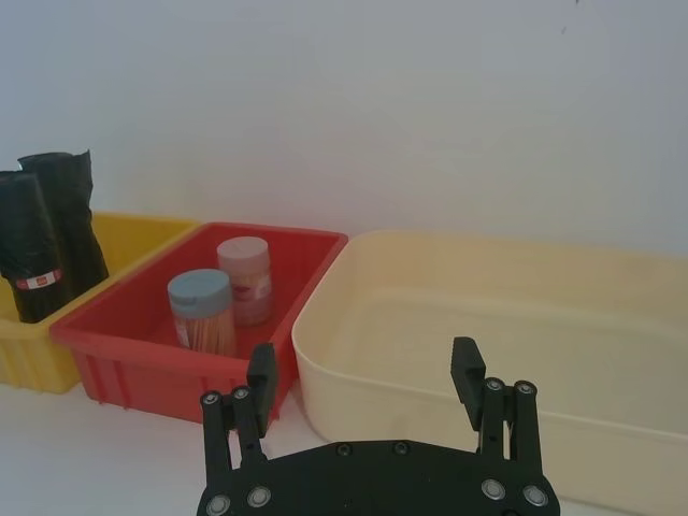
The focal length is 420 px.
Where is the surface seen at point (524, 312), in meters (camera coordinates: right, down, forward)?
(0.191, 0.058, 0.452)

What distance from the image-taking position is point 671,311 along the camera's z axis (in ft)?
1.370

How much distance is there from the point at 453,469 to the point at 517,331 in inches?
13.85

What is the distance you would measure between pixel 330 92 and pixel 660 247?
0.396 metres

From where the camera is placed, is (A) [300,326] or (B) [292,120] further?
(B) [292,120]

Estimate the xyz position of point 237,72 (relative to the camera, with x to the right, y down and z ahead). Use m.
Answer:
(-0.126, -0.215, 0.487)

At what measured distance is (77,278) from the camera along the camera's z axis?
43.6 cm

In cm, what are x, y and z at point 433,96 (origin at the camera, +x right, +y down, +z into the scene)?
(9.3, -17.1, 44.6)

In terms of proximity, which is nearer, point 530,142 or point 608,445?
point 608,445

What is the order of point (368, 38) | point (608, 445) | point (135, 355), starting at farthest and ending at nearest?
point (368, 38) > point (135, 355) > point (608, 445)

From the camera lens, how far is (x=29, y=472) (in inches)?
11.20

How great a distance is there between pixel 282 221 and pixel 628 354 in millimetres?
408

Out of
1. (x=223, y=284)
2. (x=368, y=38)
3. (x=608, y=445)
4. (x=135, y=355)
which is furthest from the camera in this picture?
(x=368, y=38)

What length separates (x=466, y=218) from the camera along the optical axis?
49.2 cm

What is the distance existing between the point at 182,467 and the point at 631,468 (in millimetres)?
276

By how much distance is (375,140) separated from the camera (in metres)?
0.483

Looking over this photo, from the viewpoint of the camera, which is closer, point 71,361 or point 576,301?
point 71,361

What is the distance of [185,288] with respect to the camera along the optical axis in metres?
0.333

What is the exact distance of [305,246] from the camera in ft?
1.604

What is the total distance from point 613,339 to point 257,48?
48.1cm

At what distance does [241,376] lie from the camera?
0.274 m

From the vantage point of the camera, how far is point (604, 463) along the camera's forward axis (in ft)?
0.758

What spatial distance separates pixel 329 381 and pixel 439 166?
1.004 ft
